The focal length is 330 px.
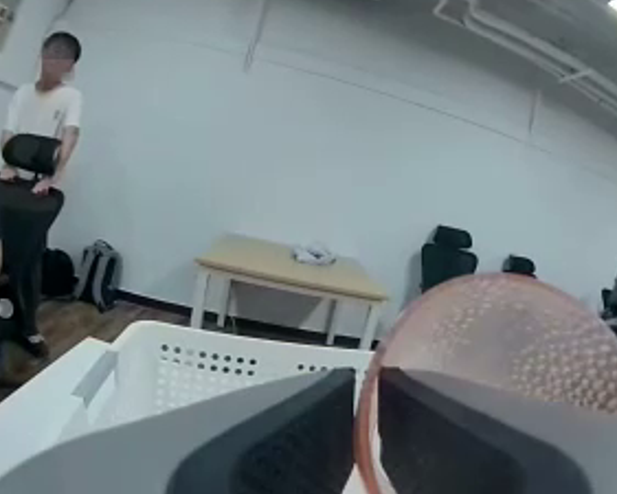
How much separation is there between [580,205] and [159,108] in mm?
4085

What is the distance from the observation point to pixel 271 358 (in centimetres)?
42.4

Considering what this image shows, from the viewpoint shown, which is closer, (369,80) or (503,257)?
(369,80)

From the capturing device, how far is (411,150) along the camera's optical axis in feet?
8.44

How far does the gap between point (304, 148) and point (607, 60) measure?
3.27m

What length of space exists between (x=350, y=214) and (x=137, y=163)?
5.709ft

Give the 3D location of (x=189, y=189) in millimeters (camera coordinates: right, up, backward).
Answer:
(-928, 431, -2527)

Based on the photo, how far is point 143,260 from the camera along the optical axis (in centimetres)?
259.3

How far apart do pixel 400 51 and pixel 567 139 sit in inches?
77.28

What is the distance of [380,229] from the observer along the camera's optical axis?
2670mm

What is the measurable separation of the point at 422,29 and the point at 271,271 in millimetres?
2415

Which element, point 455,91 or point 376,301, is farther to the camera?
point 455,91

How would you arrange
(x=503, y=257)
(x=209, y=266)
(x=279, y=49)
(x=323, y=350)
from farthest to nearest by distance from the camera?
(x=503, y=257) → (x=279, y=49) → (x=209, y=266) → (x=323, y=350)

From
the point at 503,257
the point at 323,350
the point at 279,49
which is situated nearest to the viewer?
the point at 323,350

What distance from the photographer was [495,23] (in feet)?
6.13

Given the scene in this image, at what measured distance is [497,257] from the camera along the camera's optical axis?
277.4cm

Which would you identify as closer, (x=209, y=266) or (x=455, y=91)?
(x=209, y=266)

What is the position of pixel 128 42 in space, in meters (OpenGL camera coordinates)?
(-1.523, 1.610, -2.293)

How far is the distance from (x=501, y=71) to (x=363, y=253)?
2.16 m

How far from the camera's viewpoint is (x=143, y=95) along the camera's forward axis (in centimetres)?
238.0

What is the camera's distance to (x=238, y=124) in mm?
2467

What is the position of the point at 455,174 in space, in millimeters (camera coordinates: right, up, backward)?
(1264, 618, -2625)

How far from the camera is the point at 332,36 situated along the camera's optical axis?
7.821ft
